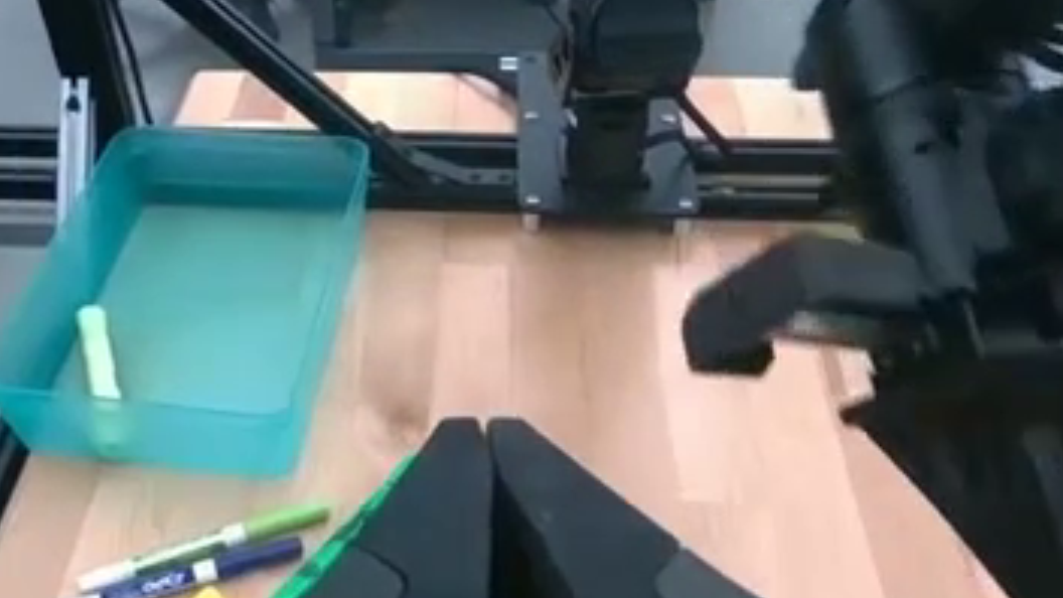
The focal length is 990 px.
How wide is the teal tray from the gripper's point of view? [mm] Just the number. 197
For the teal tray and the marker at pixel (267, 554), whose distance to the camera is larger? teal tray
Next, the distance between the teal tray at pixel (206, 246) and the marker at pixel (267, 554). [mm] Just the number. 270
